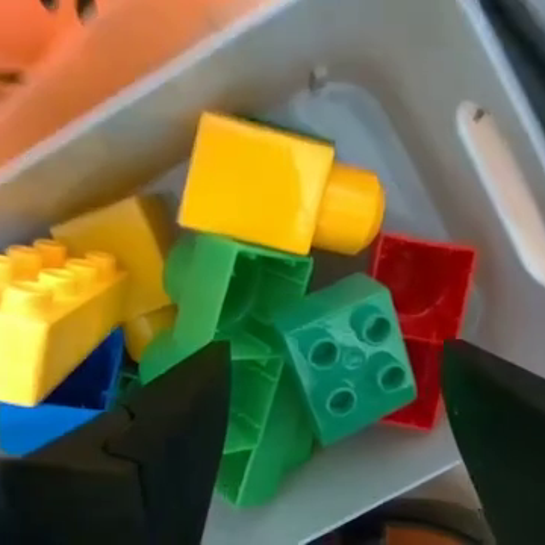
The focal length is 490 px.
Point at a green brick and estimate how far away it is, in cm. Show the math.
Location: (338, 327)
Edges: (323, 289), (374, 421)
Apparent span = sqrt((374 - 323)^2 + (421 - 289)^2) = 142 px
True span ≈ 4.1 cm
Depth = focal length * true span / apparent span = 490 * 4.1 / 142 = 14.1 cm
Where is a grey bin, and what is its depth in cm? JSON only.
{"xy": [362, 70], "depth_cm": 16.3}
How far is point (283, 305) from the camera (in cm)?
14.4
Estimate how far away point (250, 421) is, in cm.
14.8
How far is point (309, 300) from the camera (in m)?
0.142
